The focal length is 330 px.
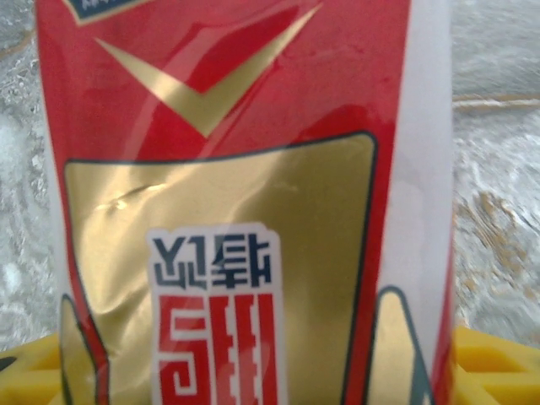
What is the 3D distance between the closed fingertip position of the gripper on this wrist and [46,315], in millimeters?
85

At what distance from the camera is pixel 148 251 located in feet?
0.178

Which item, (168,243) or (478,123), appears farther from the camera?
(478,123)

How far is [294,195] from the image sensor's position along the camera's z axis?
0.055 m

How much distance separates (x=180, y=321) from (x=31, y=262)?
95 millimetres

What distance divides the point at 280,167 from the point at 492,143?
0.101 metres

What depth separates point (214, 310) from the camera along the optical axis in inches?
2.10

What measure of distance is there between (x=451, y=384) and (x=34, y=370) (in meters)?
0.074

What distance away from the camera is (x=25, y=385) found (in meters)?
0.056

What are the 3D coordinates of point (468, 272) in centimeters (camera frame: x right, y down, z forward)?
(6.9, 2.5, 11.6)

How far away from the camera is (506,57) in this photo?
120 millimetres

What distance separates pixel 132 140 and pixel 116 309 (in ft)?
0.092

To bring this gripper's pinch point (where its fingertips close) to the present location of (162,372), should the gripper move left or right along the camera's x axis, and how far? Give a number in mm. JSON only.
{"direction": "left", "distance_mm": 19}

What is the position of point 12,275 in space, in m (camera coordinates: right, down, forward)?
(-0.093, 0.026, 0.116)

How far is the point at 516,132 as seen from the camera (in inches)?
4.66

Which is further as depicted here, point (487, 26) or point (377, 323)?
point (487, 26)

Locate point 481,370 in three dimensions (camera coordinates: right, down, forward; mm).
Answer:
(42, 34, 66)

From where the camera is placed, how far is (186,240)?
5.4 cm

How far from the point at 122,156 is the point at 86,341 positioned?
31mm

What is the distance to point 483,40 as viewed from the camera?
0.394 ft

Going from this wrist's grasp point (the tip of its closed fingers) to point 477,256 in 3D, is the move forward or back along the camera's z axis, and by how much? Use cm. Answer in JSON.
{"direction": "forward", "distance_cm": 2.3}

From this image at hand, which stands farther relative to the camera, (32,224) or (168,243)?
(32,224)

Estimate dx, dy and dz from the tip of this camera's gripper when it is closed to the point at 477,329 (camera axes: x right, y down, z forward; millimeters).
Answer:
(70, 9, 22)

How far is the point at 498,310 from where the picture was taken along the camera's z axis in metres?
0.115

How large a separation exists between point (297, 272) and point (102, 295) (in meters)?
0.032
